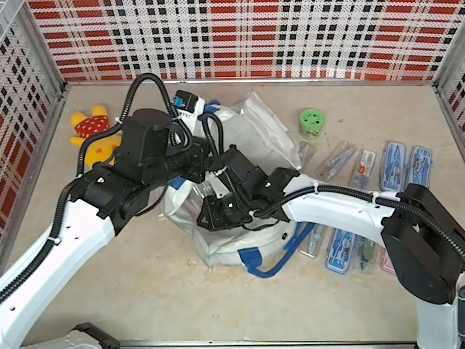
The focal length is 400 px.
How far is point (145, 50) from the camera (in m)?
1.206
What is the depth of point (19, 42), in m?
1.073
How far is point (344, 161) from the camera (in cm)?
104.8
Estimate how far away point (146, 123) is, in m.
0.554
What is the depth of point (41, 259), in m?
0.449
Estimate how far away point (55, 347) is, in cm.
56.5
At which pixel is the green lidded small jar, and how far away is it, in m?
(312, 120), 1.083 m
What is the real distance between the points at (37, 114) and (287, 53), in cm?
76.1
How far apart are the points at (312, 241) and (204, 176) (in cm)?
37.1
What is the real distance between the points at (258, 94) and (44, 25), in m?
0.643
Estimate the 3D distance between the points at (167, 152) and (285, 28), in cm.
65.5
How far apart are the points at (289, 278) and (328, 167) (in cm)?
30.3
